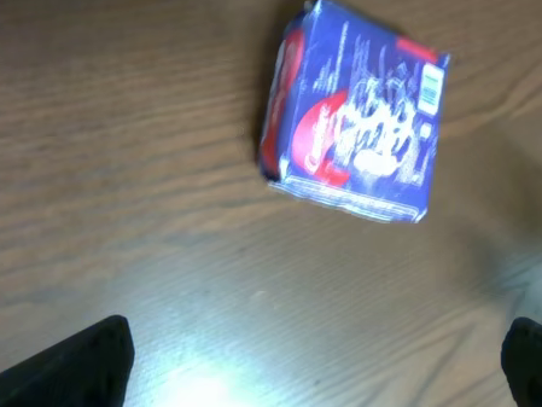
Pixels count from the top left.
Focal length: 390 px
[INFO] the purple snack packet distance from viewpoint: 254 mm
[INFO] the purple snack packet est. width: 124 mm
